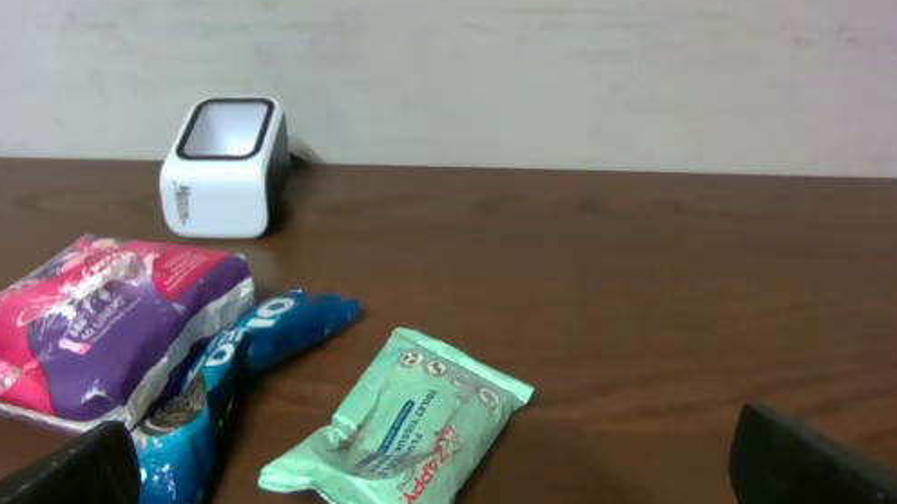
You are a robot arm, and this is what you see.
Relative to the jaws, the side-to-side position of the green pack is 15 millimetres left.
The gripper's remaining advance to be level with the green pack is 124 millimetres.
